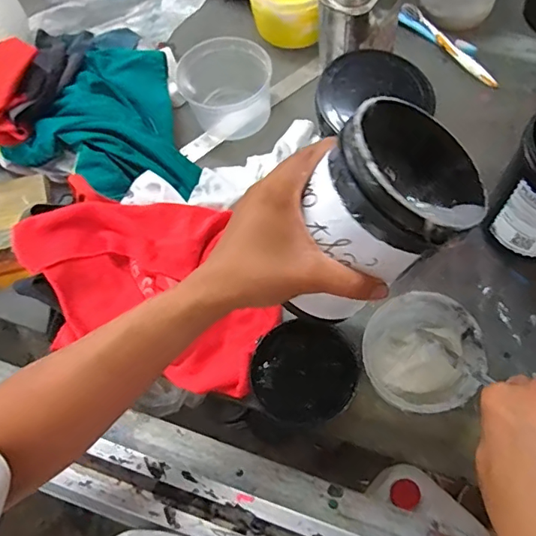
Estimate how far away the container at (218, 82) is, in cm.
61.7
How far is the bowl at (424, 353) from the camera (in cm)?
50.0
